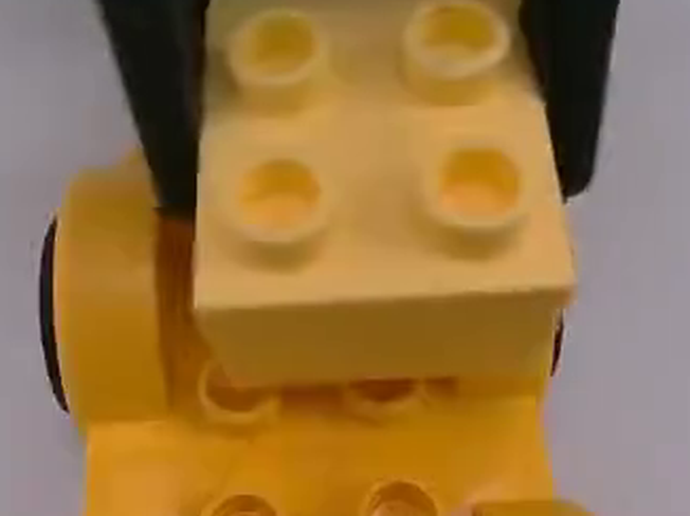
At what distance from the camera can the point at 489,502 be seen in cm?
8.6

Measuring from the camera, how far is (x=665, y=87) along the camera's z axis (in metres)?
0.15

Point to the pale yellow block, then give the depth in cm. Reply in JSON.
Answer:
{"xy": [382, 265], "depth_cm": 7.1}

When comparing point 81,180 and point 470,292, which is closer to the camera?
point 470,292

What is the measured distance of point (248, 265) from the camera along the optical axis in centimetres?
7.1

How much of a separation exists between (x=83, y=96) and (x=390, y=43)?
8.3cm

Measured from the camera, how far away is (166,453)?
3.61 inches

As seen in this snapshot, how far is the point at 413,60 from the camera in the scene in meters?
0.08

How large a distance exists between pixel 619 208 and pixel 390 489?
0.07 m

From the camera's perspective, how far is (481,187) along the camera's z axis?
74 millimetres

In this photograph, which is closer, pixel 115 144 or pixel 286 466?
pixel 286 466

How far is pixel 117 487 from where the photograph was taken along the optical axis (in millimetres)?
90

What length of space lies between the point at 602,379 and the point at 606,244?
0.080 ft

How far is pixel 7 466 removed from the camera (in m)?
0.11

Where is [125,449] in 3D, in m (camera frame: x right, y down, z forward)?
(-0.025, 0.022, 0.092)

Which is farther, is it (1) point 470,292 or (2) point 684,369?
(2) point 684,369

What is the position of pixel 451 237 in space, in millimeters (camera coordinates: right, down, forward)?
(9, -2, 70)

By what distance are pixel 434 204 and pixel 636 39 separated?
0.352ft
